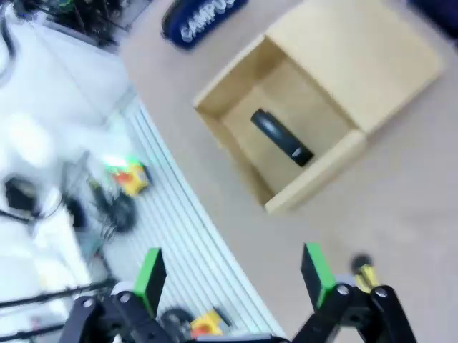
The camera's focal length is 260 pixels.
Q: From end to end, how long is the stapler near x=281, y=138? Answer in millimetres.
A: Around 120 mm long.
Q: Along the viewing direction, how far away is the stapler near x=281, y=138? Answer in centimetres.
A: Estimated at 41.4 cm.
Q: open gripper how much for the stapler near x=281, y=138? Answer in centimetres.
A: Somewhere near 3.1 cm.
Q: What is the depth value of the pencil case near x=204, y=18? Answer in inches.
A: Somewhere near 20.1 in.
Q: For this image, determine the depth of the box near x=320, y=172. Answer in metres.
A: Close to 0.343 m.
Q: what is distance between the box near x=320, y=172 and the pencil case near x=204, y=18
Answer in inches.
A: It's about 16.9 in.
